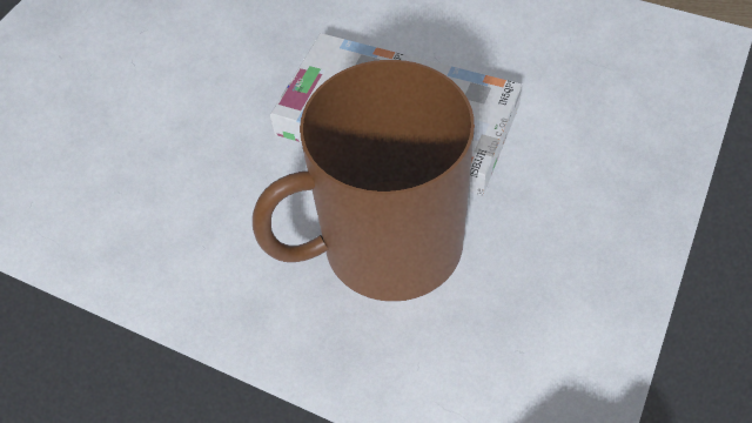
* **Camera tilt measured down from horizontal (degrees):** 56
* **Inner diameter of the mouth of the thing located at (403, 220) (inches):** 3
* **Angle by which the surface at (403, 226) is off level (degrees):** 90
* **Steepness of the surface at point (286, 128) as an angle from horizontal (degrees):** 90
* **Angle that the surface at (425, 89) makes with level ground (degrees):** 90
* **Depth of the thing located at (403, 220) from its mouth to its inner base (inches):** 4
